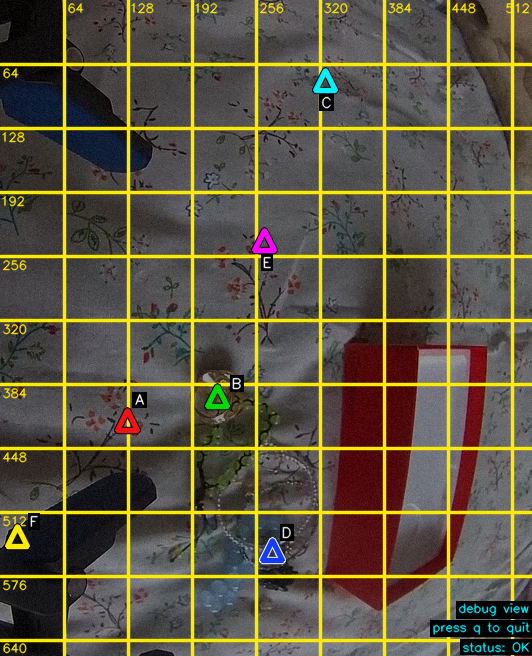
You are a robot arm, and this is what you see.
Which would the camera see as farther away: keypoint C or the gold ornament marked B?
Keypoint C.
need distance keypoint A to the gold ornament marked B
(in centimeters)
About 4.8 cm.
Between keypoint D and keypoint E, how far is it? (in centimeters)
About 19.0 cm.
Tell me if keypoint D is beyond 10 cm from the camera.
Yes.
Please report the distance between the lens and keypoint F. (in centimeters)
About 5.7 cm.
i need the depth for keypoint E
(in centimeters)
About 19.3 cm.
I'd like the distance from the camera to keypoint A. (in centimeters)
About 15.8 cm.
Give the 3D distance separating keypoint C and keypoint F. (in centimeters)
About 33.2 cm.
